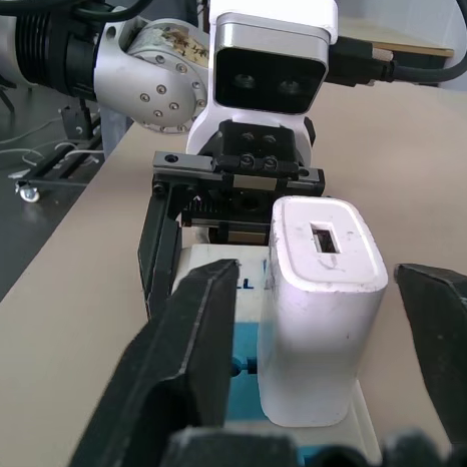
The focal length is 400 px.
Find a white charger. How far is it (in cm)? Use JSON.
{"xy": [318, 307], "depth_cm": 8.3}
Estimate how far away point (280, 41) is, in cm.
13.5
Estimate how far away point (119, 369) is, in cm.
6.2
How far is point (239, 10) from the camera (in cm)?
13.1
